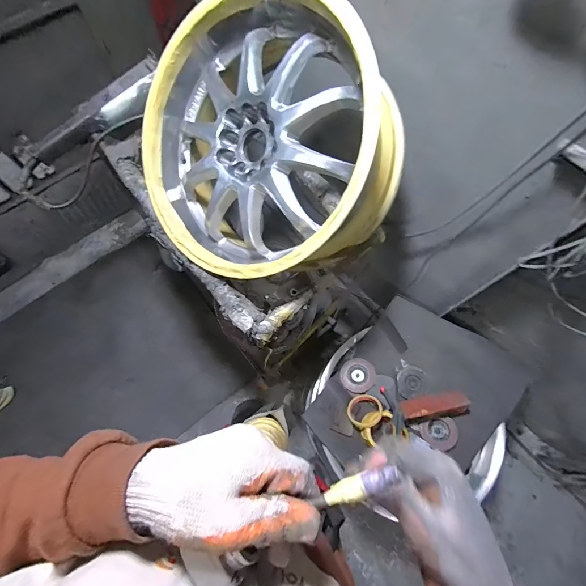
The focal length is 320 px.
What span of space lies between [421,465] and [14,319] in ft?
5.117

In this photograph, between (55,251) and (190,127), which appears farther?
(55,251)

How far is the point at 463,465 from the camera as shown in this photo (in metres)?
0.819

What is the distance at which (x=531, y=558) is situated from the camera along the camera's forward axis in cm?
110.0

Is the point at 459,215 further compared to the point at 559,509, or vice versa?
the point at 559,509

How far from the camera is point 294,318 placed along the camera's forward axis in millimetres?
1014

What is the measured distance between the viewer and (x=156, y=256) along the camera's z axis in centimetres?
138.5

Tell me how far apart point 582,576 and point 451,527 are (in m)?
1.354

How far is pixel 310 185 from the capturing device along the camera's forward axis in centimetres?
70.5

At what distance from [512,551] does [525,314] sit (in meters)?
0.913

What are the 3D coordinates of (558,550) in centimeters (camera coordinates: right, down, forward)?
(88.7, 86.0, 106.9)

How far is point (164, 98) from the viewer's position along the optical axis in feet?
2.029

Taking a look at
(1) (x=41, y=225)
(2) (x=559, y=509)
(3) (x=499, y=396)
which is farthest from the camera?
(1) (x=41, y=225)

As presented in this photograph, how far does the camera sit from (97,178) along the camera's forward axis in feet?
4.681

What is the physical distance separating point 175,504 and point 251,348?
994 mm

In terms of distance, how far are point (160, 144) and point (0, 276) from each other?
1.150m

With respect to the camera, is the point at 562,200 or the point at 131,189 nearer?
the point at 562,200

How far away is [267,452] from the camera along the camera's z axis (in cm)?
22.7

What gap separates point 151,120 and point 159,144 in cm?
4.3

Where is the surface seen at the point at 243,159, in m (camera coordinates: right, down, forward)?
(-0.092, -0.248, 0.594)

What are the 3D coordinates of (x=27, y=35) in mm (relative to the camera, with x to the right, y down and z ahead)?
(-991, -959, 1194)

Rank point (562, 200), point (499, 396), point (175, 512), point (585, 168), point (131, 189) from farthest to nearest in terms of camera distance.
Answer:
1. point (499, 396)
2. point (131, 189)
3. point (562, 200)
4. point (585, 168)
5. point (175, 512)

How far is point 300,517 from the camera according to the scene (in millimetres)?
214
